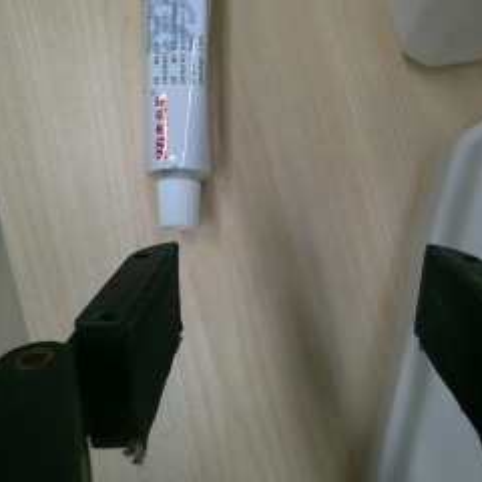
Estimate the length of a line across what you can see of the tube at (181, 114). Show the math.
True size: about 2.0 cm
Edges: (147, 114), (207, 114)
Size in pixels = 207 - 147 = 60 px
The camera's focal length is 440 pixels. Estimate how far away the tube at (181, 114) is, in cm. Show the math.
Distance from the camera = focal length * true size / size in pixels = 440 * 2.0 / 60 = 14.7 cm
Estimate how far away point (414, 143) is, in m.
0.157
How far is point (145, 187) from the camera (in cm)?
16.2
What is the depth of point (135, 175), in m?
0.162
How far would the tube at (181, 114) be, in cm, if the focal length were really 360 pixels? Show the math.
Distance from the camera = focal length * true size / size in pixels = 360 * 2.0 / 60 = 12.0 cm
